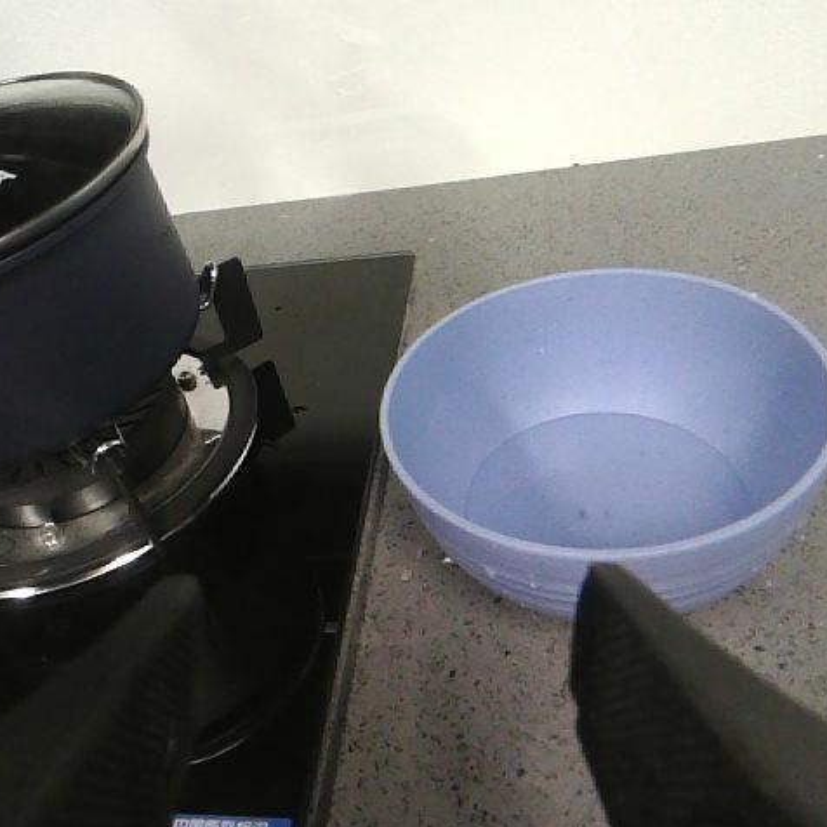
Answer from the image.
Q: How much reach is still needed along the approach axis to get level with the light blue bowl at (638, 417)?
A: 241 mm
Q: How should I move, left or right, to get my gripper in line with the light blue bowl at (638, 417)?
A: right
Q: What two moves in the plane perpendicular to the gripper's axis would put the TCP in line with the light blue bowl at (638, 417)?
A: 108 mm to the right, 66 mm down
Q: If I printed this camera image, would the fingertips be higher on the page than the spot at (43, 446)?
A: no
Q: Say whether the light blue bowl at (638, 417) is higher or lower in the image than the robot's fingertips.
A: higher
